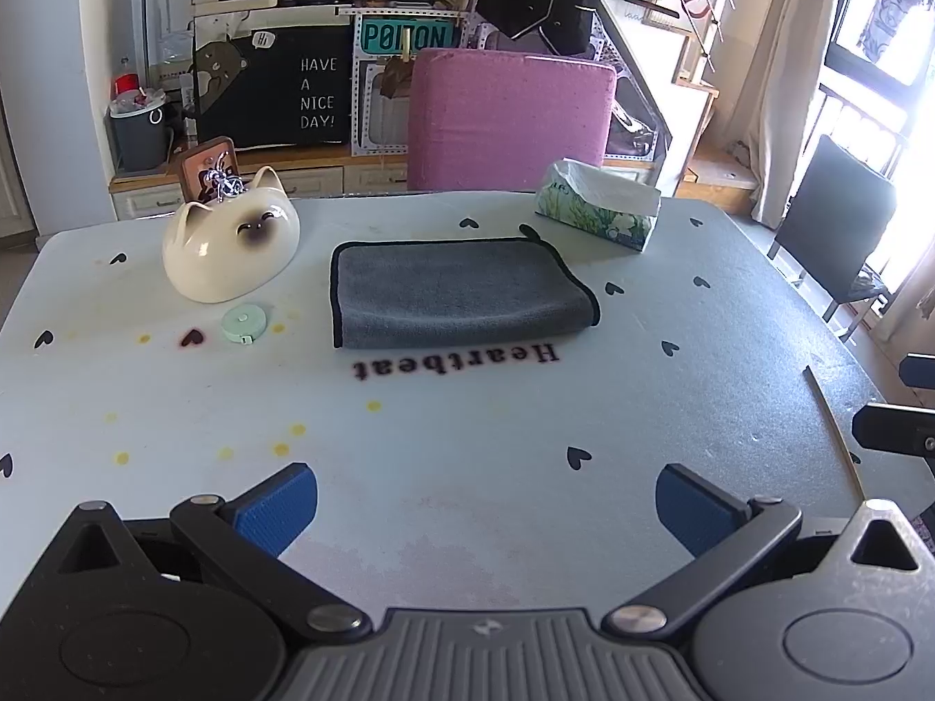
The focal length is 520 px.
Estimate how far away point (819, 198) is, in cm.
141.4
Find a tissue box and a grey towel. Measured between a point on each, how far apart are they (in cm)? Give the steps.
Tissue box: pixel (598, 204), depth ~ 69.5 cm
Grey towel: pixel (457, 293), depth ~ 59.1 cm
Difference across the image ~ 23.6 cm
Depth difference = 69.5 - 59.1 = 10.4 cm
Distance = sqrt(difference across the image**2 + depth difference**2) = sqrt(23.6**2 + 10.4**2) = 25.8 cm
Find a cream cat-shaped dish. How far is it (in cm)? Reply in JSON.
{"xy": [230, 253], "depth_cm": 50.9}
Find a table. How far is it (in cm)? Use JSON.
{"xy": [453, 439], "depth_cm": 46.4}
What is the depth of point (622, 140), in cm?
214.2
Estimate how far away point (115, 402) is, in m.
0.42
